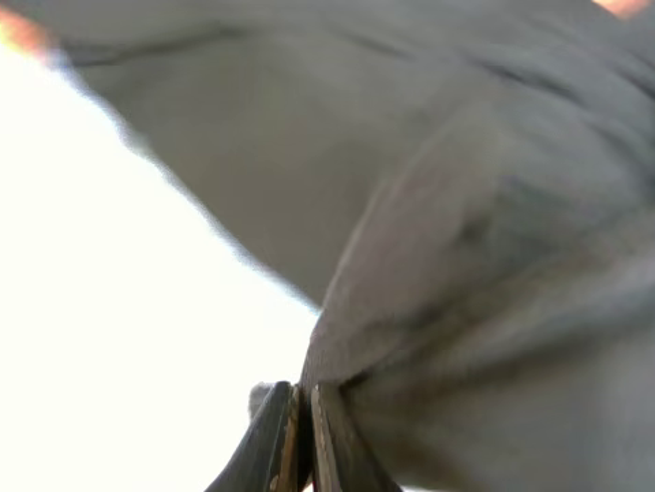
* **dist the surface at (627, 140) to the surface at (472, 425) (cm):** 16.9
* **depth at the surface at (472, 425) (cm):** 21.8
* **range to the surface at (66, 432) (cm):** 25.1
